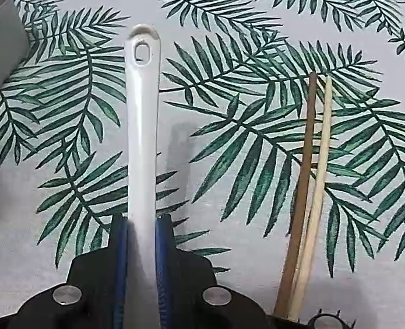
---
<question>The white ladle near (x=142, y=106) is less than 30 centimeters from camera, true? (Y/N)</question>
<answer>Y</answer>
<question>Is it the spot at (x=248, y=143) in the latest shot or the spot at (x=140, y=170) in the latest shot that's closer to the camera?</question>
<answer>the spot at (x=140, y=170) in the latest shot</answer>
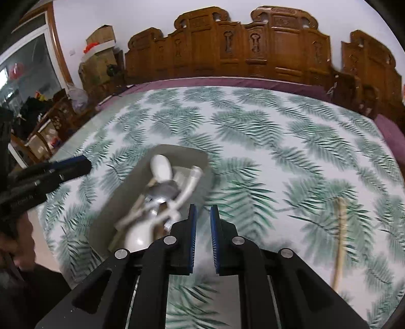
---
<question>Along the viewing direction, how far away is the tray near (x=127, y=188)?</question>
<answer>23.6 centimeters</answer>
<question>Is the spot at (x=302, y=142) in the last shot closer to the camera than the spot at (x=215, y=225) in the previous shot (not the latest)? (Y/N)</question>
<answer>N</answer>
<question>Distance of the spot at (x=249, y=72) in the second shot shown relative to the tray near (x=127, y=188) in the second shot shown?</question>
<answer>119.7 centimeters</answer>
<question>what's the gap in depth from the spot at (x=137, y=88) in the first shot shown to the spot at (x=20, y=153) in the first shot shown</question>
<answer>5.9 centimeters</answer>
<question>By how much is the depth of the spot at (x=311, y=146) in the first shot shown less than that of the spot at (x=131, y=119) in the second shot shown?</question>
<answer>32.6 centimeters</answer>
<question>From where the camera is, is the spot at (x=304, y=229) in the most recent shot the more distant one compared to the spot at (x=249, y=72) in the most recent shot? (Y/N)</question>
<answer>N</answer>
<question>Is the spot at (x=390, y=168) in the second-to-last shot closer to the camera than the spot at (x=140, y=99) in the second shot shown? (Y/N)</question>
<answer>Y</answer>
